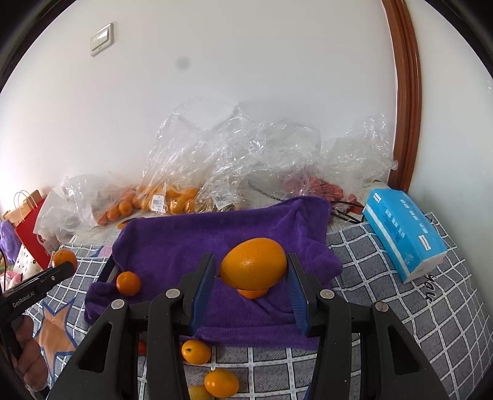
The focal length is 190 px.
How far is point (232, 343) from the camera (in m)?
0.165
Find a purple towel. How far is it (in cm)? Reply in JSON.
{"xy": [161, 249], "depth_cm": 30.9}
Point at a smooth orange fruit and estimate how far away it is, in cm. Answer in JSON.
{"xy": [255, 264], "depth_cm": 10.2}
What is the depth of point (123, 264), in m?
0.265
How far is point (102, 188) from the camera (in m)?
0.364
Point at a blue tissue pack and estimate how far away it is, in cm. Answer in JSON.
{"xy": [409, 247], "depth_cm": 18.0}
